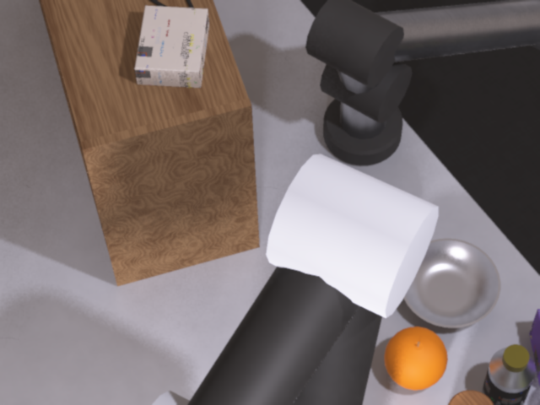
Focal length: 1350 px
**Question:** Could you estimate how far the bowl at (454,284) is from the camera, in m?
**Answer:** 1.74 m

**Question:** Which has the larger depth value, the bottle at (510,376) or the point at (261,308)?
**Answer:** the bottle at (510,376)

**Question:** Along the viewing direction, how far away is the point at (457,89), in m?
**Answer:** 2.81 m

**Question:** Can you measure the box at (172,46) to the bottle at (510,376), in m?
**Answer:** 0.55 m

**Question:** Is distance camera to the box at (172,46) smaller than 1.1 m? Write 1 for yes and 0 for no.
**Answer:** 0

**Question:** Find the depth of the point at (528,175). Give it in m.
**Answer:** 2.70 m

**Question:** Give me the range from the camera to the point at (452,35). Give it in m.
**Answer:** 1.70 m

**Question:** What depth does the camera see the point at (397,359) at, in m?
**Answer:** 1.62 m

